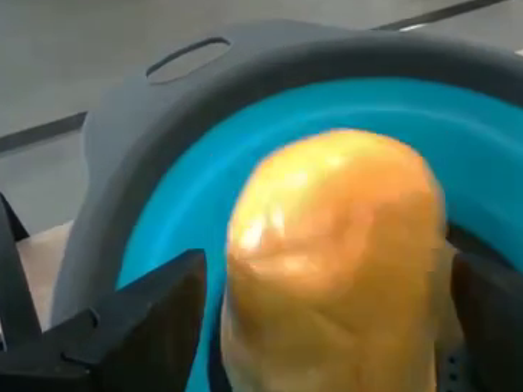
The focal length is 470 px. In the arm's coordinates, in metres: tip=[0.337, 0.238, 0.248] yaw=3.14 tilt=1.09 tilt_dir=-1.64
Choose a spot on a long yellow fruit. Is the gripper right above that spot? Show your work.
Long yellow fruit: at (336, 299)
Spot straight below the gripper: (331, 270)
Gap right in the picture ≈ 0.000 m
Gap up in the picture ≈ -0.011 m
Picture right, in the arm's axes = (cos(yaw), sin(yaw)) = (cos(3.14), sin(3.14)) = (-1.000, 0.002)
Picture up, in the arm's axes = (-sin(yaw), cos(yaw)) = (-0.002, -1.000)
Move = gap right × picture right + gap up × picture up = 0.000 × (-1.000, 0.002) + (-0.011) × (-0.002, -1.000) = (0.000, 0.011) m
Target = tip + move = (0.337, 0.238) + (0.000, 0.011) = (0.337, 0.249) m
Length of the move = √(0.000² + 0.011²) = 0.011 m
Lined up (within 0.02 m)? 0.011 < 0.02, so yes
